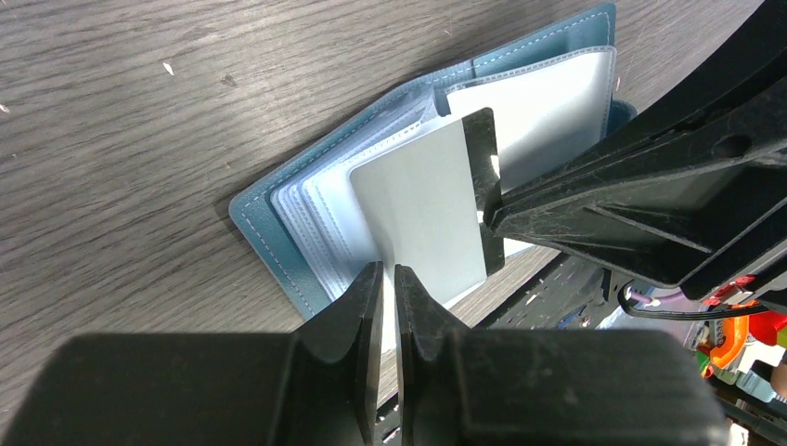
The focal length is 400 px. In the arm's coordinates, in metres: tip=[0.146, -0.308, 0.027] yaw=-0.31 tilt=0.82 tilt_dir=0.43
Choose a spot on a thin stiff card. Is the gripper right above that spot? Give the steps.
Thin stiff card: pixel (421, 209)
Where the gripper would land: (358, 257)
Offset right in the picture ≈ 0.016 m
Offset up in the picture ≈ 0.023 m
Picture right, in the arm's axes = (cos(yaw), sin(yaw)) = (cos(-0.31), sin(-0.31)) = (0.952, -0.305)
Picture up, in the arm's axes = (-sin(yaw), cos(yaw)) = (0.305, 0.952)
Move = offset right × picture right + offset up × picture up = 0.016 × (0.952, -0.305) + 0.023 × (0.305, 0.952) = (0.022, 0.017) m
Goal = tip + move = (0.146, -0.308) + (0.022, 0.017) = (0.168, -0.291) m
Length of the move = √(0.022² + 0.017²) = 0.028 m
Lined up (within 0.02 m)? 0.028 ≥ 0.02, so no
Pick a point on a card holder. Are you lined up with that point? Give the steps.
Card holder: pixel (279, 233)
Where the gripper would land: (358, 257)
Offset right in the picture ≈ -0.034 m
Offset up in the picture ≈ 0.022 m
Picture right, in the arm's axes = (cos(yaw), sin(yaw)) = (cos(-0.31), sin(-0.31)) = (0.952, -0.305)
Picture up, in the arm's axes = (-sin(yaw), cos(yaw)) = (0.305, 0.952)
Move = offset right × picture right + offset up × picture up = -0.034 × (0.952, -0.305) + 0.022 × (0.305, 0.952) = (-0.026, 0.031) m
Goal = tip + move = (0.146, -0.308) + (-0.026, 0.031) = (0.120, -0.277) m
Length of the move = √((-0.026)² + 0.031²) = 0.040 m
Lined up (within 0.02 m)? 0.040 ≥ 0.02, so no
